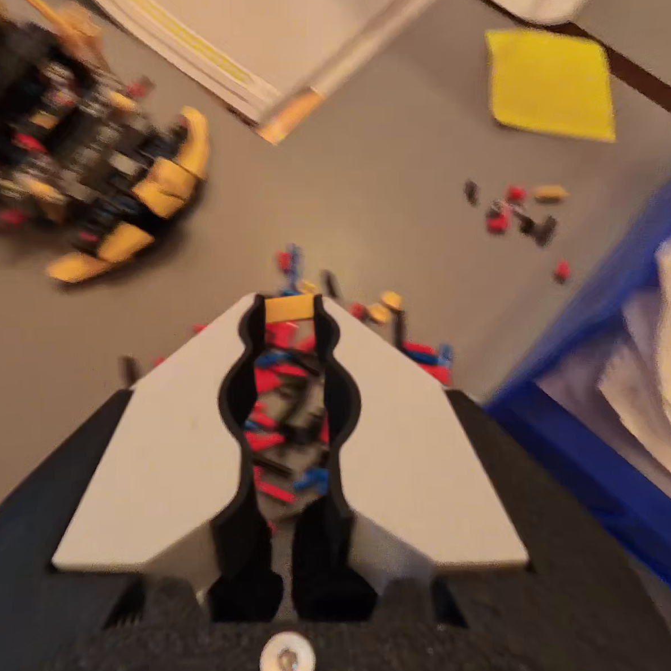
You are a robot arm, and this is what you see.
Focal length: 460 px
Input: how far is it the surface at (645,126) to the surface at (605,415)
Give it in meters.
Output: approx 0.22 m
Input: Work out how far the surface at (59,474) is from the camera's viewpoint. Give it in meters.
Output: About 0.07 m.
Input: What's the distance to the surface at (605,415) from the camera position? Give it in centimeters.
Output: Estimated at 20 cm.
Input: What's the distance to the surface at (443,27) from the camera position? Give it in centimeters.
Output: The depth is 32 cm.
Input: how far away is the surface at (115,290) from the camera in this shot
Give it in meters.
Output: The surface at (115,290) sits about 0.22 m away.
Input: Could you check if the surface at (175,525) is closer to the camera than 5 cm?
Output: No.
